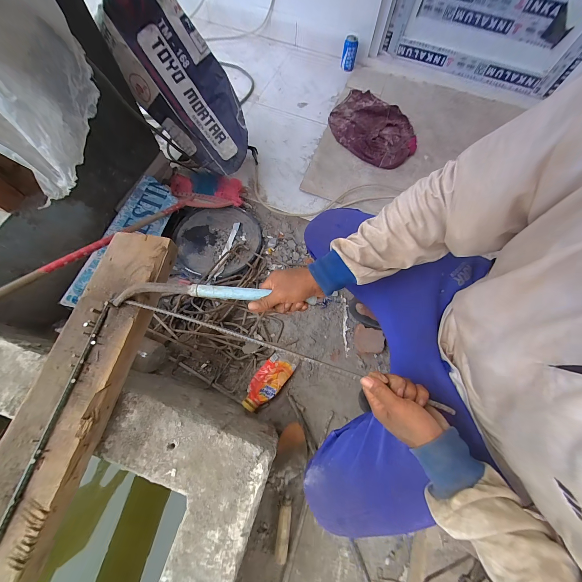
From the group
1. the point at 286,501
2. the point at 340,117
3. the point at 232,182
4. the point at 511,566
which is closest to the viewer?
the point at 511,566

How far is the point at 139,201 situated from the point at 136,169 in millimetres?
99

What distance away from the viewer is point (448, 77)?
123.3 cm

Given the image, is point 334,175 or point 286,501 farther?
point 334,175

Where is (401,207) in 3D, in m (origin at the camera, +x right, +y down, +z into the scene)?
(0.158, -0.120, 0.360)

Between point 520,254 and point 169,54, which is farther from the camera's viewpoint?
point 169,54

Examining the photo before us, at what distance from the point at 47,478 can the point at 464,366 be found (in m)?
0.62

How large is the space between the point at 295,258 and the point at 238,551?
2.279ft

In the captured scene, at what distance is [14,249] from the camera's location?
0.57 meters

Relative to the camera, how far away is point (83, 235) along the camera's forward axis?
28.22 inches

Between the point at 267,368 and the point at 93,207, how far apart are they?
67.1 cm

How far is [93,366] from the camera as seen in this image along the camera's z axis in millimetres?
396

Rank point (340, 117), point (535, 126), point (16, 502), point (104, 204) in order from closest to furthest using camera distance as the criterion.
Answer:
point (535, 126) → point (16, 502) → point (104, 204) → point (340, 117)

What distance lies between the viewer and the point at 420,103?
116.3 centimetres

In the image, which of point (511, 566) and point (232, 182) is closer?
point (511, 566)

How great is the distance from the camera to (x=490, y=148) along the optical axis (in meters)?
0.26

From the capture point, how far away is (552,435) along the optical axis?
21.2cm

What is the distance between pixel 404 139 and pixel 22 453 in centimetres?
138.2

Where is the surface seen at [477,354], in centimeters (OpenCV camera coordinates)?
(23.3, 7.9, 31.5)

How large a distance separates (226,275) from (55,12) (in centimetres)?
57.6

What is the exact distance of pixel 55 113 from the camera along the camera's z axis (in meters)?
0.36

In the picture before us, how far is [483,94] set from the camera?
3.982 feet

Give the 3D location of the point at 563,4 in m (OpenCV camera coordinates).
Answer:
(1.042, -1.095, 0.962)
